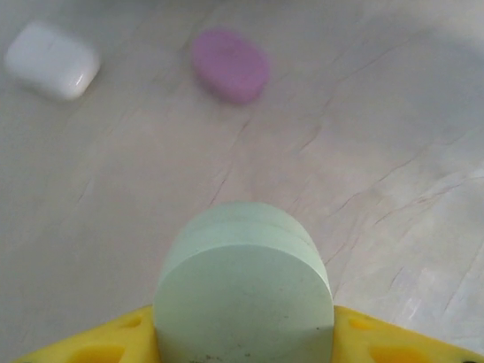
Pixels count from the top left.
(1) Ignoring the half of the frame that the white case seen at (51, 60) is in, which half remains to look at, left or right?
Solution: Right.
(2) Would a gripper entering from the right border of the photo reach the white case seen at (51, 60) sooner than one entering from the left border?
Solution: No.
